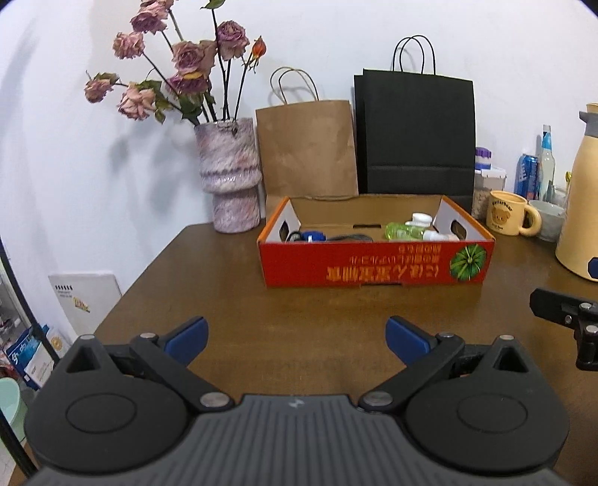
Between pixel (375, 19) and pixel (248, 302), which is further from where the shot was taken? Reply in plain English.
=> Pixel (375, 19) is the farther one.
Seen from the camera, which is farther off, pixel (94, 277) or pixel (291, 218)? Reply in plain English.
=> Pixel (94, 277) sits farther back.
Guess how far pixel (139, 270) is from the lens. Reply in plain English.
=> About 31.2 inches.
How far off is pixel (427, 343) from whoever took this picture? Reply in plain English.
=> 3.8 inches, roughly.
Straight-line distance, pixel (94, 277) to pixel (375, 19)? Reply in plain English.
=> ~45.8 inches
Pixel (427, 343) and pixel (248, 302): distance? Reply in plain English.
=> Roughly 11.8 inches in a straight line.
